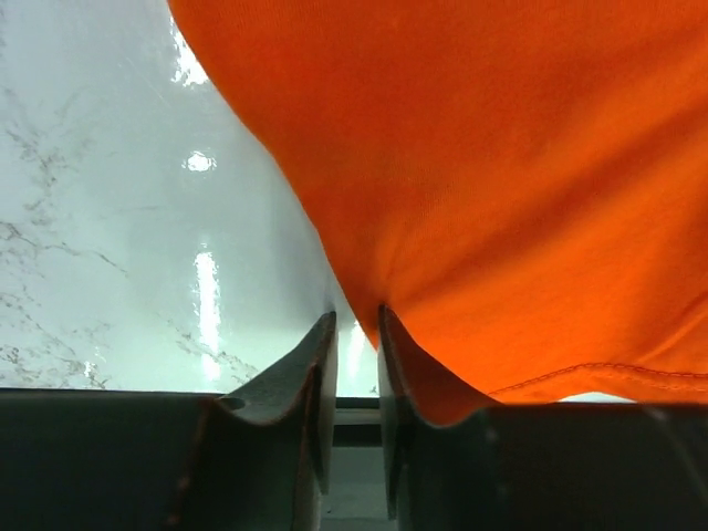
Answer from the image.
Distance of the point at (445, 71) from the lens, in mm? about 101 mm
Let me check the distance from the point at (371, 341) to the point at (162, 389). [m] about 0.083 m
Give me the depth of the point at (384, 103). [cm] about 10.5 cm
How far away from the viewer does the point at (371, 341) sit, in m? about 0.159 m
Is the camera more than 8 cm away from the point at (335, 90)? yes
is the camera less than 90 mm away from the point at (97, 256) no
